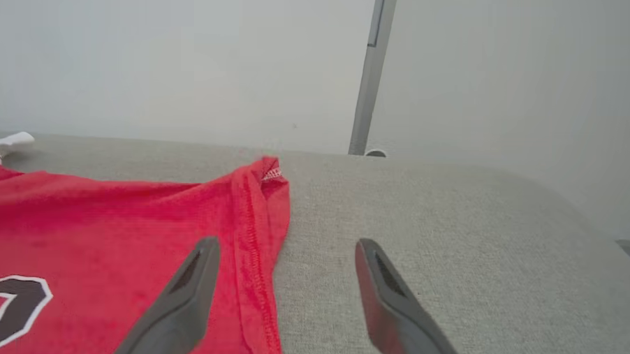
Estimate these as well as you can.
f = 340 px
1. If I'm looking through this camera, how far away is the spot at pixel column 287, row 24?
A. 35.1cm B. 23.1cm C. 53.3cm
C.
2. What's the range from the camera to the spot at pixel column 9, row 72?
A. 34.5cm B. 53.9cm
B.
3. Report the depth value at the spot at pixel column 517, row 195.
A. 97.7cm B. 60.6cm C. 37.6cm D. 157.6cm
C.
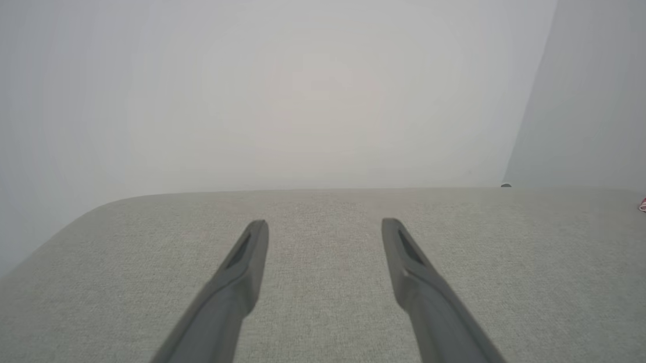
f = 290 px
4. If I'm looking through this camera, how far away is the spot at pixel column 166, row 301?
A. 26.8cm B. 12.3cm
A.
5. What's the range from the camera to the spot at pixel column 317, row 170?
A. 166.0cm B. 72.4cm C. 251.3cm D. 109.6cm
B.
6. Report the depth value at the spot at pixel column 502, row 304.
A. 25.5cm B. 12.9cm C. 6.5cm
A.
